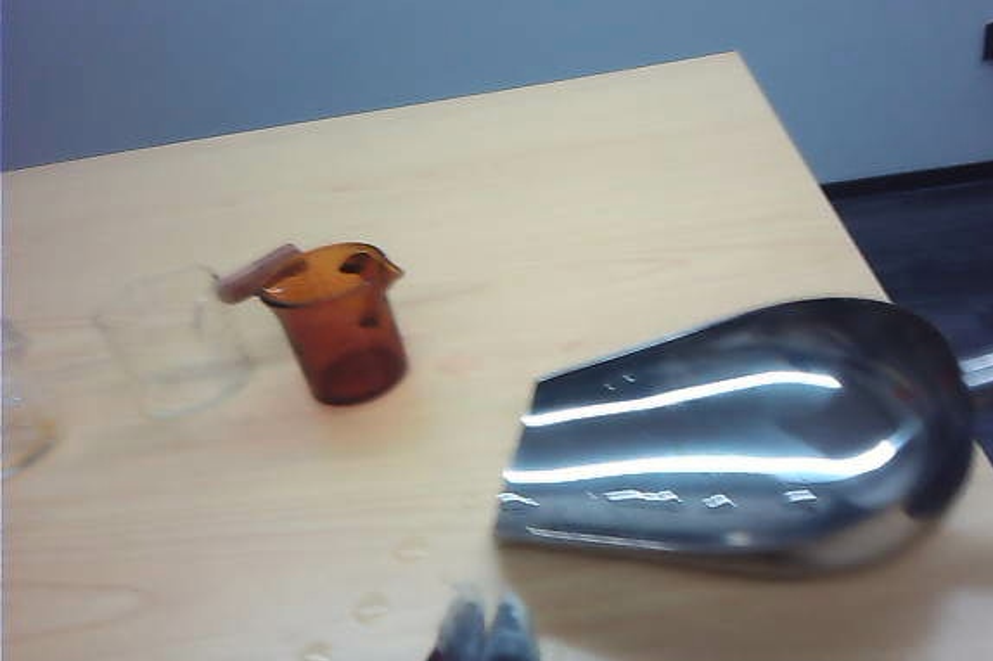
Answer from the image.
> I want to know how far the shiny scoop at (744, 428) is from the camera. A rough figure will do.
about 12 in
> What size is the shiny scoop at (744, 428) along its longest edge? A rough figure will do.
about 6 in
